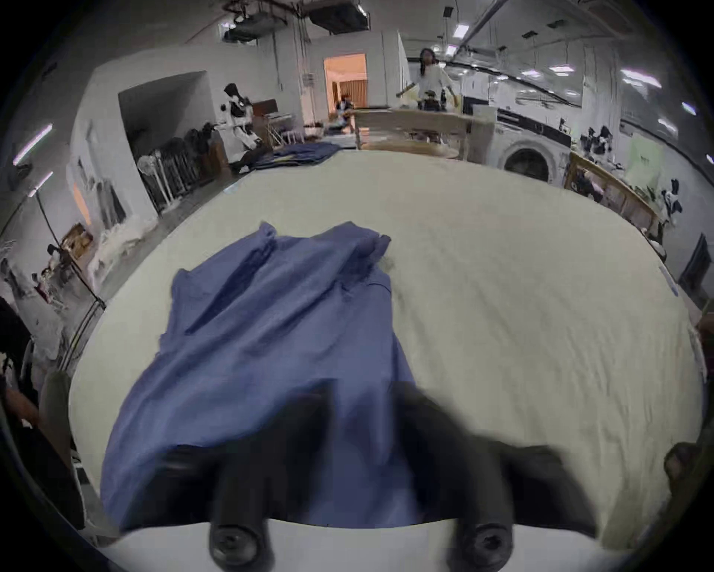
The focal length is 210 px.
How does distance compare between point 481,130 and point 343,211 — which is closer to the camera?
point 343,211

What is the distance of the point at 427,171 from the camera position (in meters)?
0.505

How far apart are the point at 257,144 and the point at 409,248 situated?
3519 mm

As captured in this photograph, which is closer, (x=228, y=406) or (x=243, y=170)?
(x=228, y=406)

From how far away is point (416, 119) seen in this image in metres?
0.985

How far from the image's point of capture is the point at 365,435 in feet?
0.302

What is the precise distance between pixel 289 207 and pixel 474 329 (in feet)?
1.180

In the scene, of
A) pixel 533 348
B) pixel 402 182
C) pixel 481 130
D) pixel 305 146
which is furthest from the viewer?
pixel 481 130

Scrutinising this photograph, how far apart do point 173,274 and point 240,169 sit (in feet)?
10.959

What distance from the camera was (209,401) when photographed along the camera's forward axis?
0.136 m

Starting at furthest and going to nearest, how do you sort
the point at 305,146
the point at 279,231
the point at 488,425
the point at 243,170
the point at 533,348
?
1. the point at 243,170
2. the point at 305,146
3. the point at 279,231
4. the point at 533,348
5. the point at 488,425

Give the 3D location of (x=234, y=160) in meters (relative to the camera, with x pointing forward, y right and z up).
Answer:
(2.525, -1.880, 1.939)

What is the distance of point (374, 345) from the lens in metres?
0.130

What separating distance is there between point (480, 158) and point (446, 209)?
1.212 metres

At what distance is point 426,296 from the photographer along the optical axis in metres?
0.212

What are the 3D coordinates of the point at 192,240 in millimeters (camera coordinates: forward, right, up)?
(331, -326, 92)

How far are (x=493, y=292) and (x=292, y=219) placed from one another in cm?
31.8

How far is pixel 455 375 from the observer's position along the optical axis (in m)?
0.153

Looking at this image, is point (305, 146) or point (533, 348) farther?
point (305, 146)

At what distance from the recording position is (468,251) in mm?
260

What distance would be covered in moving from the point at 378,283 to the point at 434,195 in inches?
12.54

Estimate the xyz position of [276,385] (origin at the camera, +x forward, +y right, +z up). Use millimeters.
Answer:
(116, -50, -61)

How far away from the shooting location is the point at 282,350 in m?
0.135
